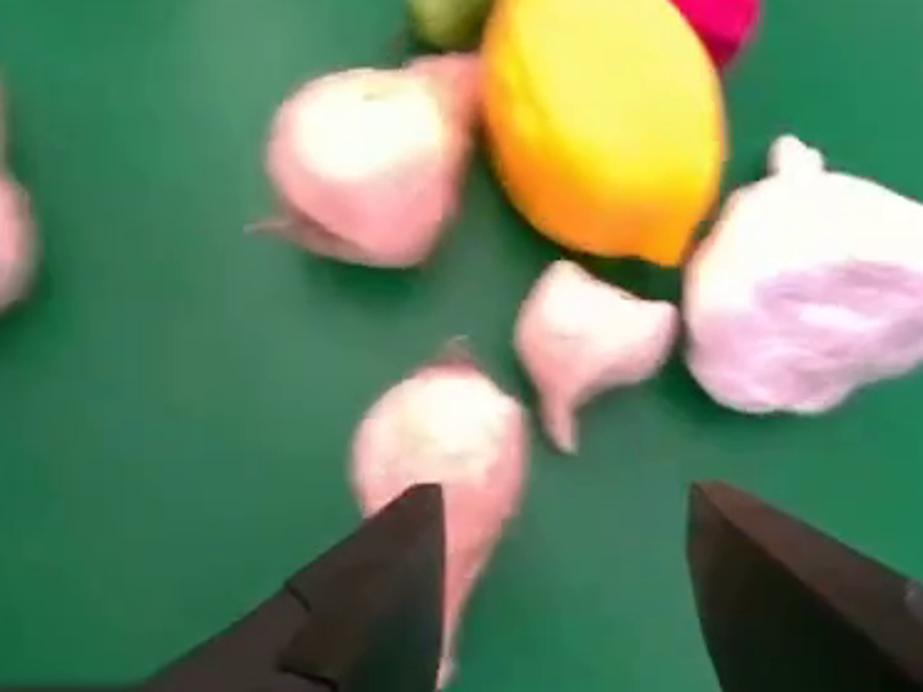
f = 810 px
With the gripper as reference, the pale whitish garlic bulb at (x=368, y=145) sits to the left.
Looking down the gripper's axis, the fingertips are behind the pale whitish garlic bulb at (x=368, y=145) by 77 millimetres.
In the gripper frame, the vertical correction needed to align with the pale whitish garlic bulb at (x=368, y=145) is 45 millimetres up.
